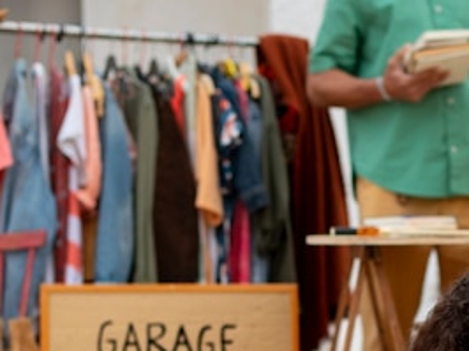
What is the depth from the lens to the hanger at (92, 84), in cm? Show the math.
Edge pixels: (81, 55), (103, 112)
Actual size across the view: about 19.1 cm
Size in the image = sqrt((103 - 81)^2 + (112 - 55)^2) = 61 px
Focal length: about 1640 px
Distance = focal length * actual size / size in the image = 1640 * 19.1 / 61 = 513.5 cm
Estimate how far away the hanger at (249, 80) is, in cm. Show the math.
Edge pixels: (246, 62), (251, 98)
Actual size across the view: about 11.4 cm
Size in the image = sqrt((251 - 246)^2 + (98 - 62)^2) = 36 px
Distance = focal length * actual size / size in the image = 1640 * 11.4 / 36 = 519.3 cm
